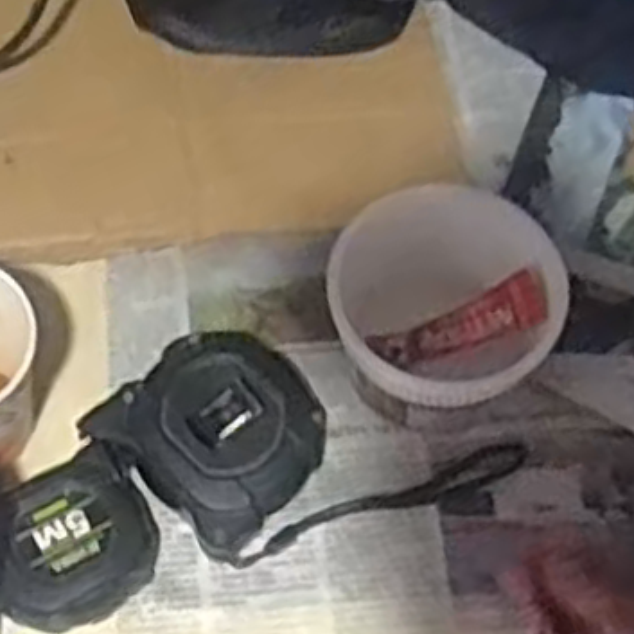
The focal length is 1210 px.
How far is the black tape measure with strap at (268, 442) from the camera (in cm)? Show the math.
Edge pixels: (81, 428), (526, 450)
Actual size: about 19.0 cm
Size in the image = sqrt((526 - 81)^2 + (450 - 428)^2) = 446 px
Depth = focal length * actual size / size in the image = 1210 * 19.0 / 446 = 51.5 cm
